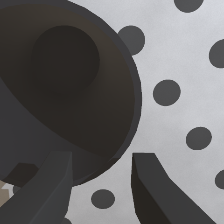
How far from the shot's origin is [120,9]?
200 mm

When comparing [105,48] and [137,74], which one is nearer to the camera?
[137,74]

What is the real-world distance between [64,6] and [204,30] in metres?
0.14

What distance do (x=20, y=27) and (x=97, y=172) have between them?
8.6 centimetres

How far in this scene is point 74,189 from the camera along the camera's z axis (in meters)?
0.25

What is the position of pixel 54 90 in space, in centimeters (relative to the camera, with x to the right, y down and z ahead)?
(-4.5, -1.7, 21.4)

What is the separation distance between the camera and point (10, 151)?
0.14 metres

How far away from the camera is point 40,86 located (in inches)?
8.11

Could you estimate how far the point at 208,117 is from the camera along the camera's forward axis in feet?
0.77

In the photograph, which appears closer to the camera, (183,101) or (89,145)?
(89,145)

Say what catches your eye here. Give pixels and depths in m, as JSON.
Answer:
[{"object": "cup", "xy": [38, 89], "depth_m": 0.200}]

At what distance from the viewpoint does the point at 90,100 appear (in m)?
0.19

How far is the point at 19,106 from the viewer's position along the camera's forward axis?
0.550ft

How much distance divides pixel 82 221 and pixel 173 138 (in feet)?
0.39

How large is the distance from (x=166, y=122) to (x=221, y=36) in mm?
78

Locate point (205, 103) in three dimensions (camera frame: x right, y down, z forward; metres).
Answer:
(0.076, -0.007, 0.229)

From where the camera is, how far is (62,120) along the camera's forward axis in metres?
0.18
